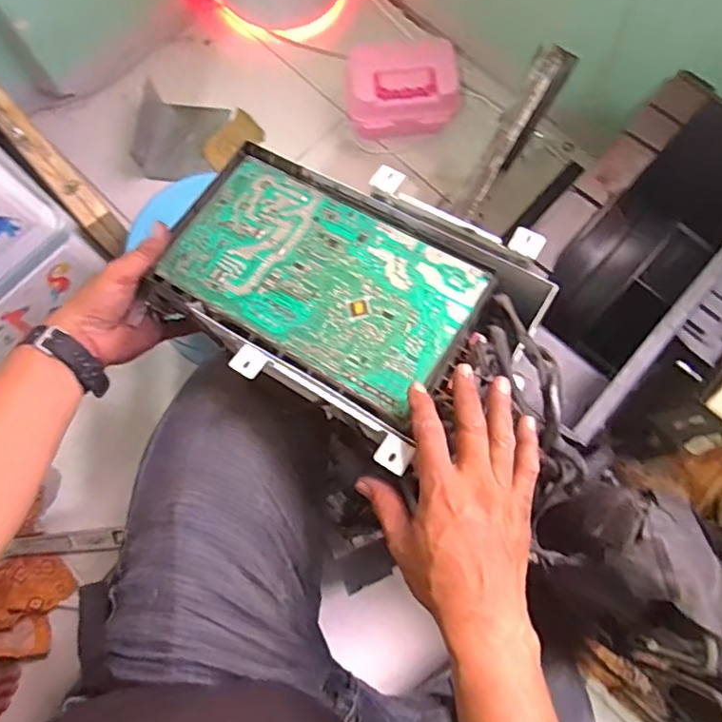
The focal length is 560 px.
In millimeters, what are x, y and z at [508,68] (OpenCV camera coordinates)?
(257, -510, 972)

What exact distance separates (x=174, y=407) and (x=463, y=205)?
387 millimetres

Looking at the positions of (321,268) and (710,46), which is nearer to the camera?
(321,268)

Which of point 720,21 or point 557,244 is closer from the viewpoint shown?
point 557,244

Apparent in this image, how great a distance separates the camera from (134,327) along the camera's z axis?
1.714ft

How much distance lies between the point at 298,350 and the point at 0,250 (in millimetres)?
375

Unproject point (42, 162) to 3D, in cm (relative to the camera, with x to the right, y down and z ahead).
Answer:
(-42.8, -26.7, 73.5)

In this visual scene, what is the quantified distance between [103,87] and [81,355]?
734 millimetres

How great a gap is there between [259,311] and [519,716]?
1.153ft

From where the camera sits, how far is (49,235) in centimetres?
64.0

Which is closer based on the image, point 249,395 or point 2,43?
point 249,395

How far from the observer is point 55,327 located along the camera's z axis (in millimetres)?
470

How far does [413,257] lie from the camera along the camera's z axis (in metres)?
0.505

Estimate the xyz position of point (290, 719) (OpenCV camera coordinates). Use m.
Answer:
(-0.046, 0.234, 0.373)

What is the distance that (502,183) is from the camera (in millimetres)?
944

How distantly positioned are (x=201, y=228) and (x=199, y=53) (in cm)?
64.9

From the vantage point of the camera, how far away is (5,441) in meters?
0.414

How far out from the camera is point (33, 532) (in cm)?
79.7

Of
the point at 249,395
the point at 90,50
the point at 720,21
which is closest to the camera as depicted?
the point at 249,395

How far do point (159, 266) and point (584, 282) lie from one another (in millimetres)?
446

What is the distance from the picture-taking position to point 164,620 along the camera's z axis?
1.525 ft

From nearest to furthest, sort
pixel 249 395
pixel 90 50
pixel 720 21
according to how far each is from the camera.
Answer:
pixel 249 395, pixel 720 21, pixel 90 50

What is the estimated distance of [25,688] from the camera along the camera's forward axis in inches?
29.91
